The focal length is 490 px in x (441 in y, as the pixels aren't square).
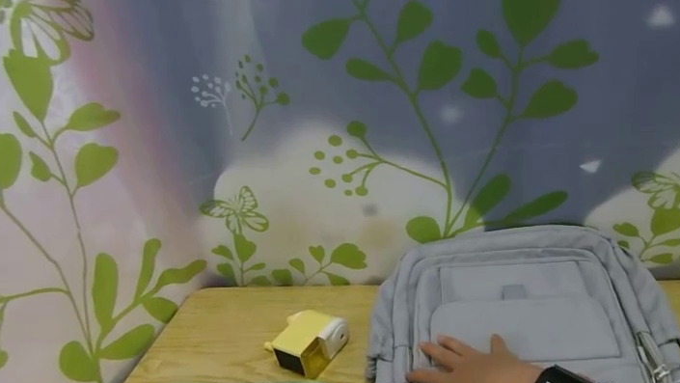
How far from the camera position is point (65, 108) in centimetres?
63.8

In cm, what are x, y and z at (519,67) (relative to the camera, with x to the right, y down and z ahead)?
(20.3, -15.7, 52.8)

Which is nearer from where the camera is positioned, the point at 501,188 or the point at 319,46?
the point at 319,46

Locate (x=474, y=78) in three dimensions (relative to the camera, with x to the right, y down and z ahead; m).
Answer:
(0.152, -0.143, 0.535)

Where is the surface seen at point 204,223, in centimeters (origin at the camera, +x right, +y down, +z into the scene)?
(-19.8, 5.4, 77.1)

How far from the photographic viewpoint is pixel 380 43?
20.40 inches

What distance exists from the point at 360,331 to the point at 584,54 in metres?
0.478

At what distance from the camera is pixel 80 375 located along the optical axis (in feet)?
2.018

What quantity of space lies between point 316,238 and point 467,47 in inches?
14.53

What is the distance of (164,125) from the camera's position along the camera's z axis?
67.5cm

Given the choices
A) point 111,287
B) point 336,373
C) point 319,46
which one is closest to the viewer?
point 319,46

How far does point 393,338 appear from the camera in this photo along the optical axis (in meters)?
0.573

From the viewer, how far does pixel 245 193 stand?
69.3 cm

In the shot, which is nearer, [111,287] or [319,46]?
[319,46]

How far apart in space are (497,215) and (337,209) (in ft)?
0.739

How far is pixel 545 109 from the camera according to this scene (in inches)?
21.42

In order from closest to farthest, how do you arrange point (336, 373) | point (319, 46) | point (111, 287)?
point (319, 46), point (336, 373), point (111, 287)

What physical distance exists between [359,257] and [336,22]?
370 mm

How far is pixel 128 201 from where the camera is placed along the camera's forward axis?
71.6cm

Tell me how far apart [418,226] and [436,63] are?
26.1cm

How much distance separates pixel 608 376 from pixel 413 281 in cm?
26.6

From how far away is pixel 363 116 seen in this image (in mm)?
577
